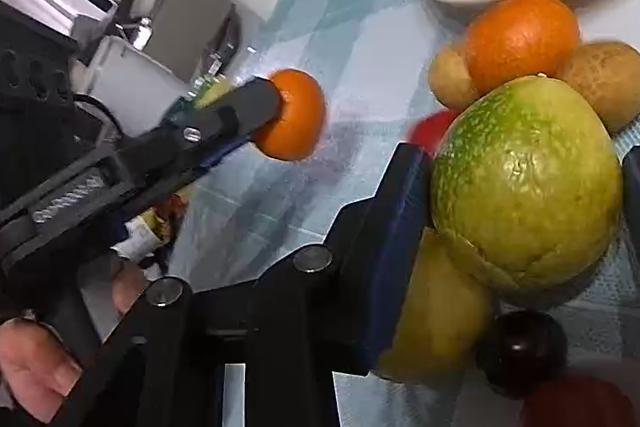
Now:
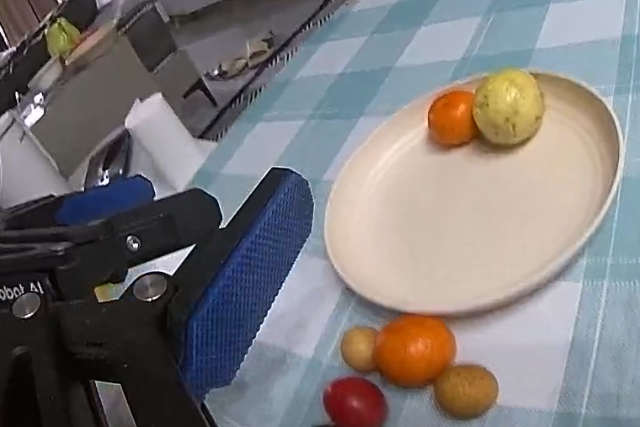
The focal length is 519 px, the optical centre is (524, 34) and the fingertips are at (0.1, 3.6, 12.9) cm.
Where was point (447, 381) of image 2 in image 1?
[569, 67]
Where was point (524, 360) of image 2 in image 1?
out of view
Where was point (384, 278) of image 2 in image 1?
out of view
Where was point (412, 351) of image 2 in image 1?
[513, 38]
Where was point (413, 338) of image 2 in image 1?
[513, 21]
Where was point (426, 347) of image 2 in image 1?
[532, 28]
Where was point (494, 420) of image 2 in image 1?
out of view
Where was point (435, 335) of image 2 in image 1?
[543, 9]
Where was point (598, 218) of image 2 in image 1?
out of view
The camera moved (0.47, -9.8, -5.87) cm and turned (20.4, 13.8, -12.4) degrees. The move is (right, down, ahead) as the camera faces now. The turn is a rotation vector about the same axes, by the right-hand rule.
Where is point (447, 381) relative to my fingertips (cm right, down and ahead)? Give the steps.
Same point in image 1: (569, 67)
Lens distortion: too large to triangulate
Depth ≈ 20.2 cm
Right of the camera ≈ -3.6 cm
Down from the camera ≈ 16.3 cm
Offset = (right, down, depth) − fingertips = (-3.6, 16.3, 20.2) − (0.1, 3.6, 12.9) = (-3.7, 12.7, 7.3) cm
Would closing now pinch that exact spot? no
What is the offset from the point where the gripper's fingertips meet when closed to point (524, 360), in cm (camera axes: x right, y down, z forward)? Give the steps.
Same point in image 1: out of view, so can't triangulate
Depth ≈ 22.5 cm
Right of the camera ≈ 0.0 cm
Down from the camera ≈ 16.5 cm
Offset = (right, down, depth) − fingertips = (0.0, 16.5, 22.5) − (0.1, 3.6, 12.9) = (-0.1, 12.9, 9.6) cm
Would closing now pinch that exact spot? no
